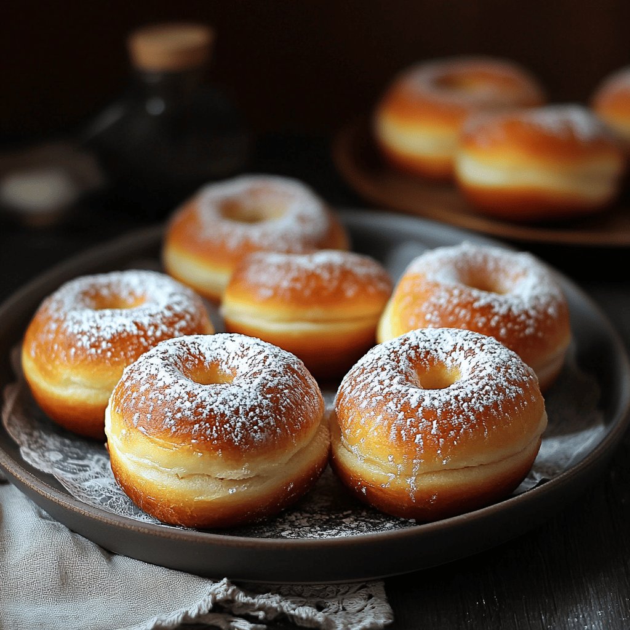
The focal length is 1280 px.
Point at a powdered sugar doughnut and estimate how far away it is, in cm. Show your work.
Pixel: (216, 430)
Endpoints: (107, 436), (326, 424)
Apparent size = √((326 - 107)² + (436 - 424)²) = 219 px
Physical size ≈ 8.2 cm
Depth = focal length × physical size / apparent size = 1280 × 8.2 / 219 = 47.9 cm
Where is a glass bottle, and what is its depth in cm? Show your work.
Pixel: (167, 123)
Endpoints: (150, 218), (186, 25)
Apparent size = √((186 - 150)² + (218 - 25)²) = 196 px
Physical size ≈ 11.2 cm
Depth = focal length × physical size / apparent size = 1280 × 11.2 / 196 = 73.1 cm
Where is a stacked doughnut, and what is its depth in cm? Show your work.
Pixel: (244, 228)
Endpoints: (163, 251), (326, 207)
Apparent size = √((326 - 163)² + (251 - 207)²) = 169 px
Physical size ≈ 8.3 cm
Depth = focal length × physical size / apparent size = 1280 × 8.3 / 169 = 62.9 cm
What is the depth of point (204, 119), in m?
0.73
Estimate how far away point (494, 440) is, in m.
0.47
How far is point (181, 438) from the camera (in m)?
0.47
